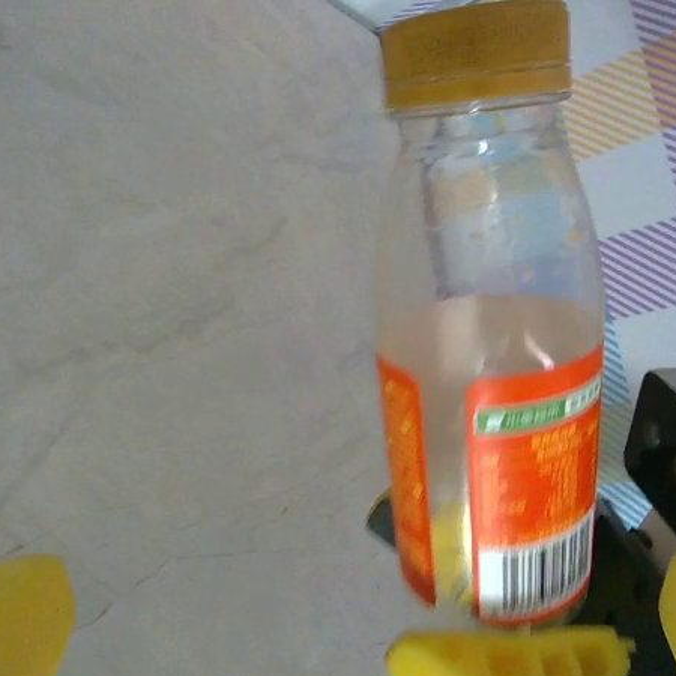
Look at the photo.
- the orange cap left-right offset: Right: 0.03 metres
